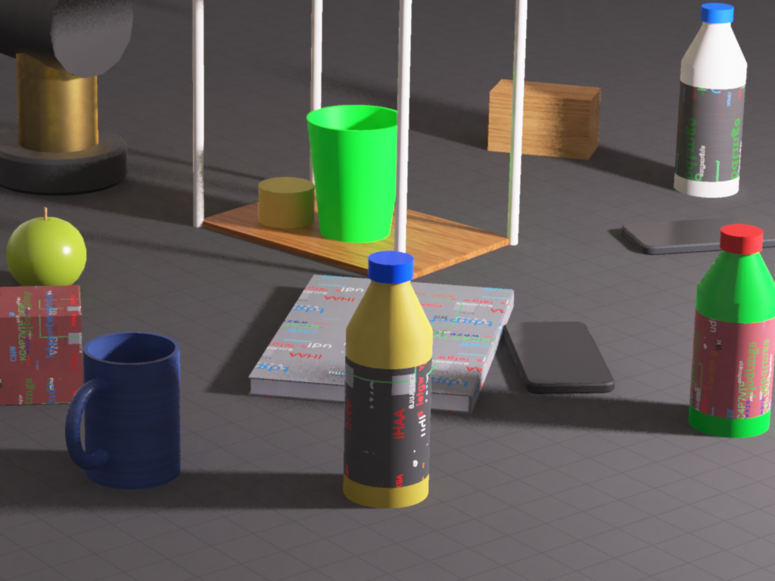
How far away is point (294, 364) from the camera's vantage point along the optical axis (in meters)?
1.936

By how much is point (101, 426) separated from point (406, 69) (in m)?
0.502

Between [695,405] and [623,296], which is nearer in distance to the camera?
[695,405]

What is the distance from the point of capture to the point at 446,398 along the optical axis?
1.888 meters

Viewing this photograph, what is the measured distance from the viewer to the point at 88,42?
2.358m

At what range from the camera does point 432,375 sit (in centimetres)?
191.9

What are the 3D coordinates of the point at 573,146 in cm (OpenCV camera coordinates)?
(18.4, -14.3, 253.6)

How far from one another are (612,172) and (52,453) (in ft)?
2.835

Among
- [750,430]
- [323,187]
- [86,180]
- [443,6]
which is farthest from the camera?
[443,6]

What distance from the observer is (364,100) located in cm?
273.5

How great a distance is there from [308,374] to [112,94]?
0.896m

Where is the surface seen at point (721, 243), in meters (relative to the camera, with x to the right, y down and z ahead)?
(0.239, -0.033, 1.832)

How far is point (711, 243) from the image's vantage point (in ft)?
7.425

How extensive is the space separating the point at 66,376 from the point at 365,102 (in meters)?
0.913

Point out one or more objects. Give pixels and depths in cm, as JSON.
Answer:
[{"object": "cylinder", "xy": [286, 203], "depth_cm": 227.7}, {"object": "phone", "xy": [558, 358], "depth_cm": 197.8}]

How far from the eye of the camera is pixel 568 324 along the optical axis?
80.75 inches

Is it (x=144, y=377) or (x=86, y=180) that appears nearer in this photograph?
(x=144, y=377)

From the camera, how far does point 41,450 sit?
5.919 ft
